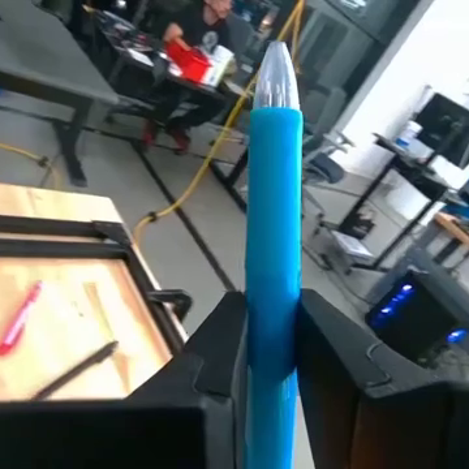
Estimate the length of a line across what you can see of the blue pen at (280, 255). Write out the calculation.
True size ≈ 1.2 cm
Endpoints: (246, 255), (300, 255)
Size in pixels = 300 - 246 = 54 px
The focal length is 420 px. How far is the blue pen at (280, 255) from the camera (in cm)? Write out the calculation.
Distance = focal length · true size / size in pixels = 420 · 1.2 / 54 = 9.3 cm
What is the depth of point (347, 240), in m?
3.707
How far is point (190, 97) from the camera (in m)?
3.262
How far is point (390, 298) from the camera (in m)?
2.926
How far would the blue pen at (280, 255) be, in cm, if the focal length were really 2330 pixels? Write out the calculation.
Distance = focal length · true size / size in pixels = 2330 · 1.2 / 54 = 51.8 cm
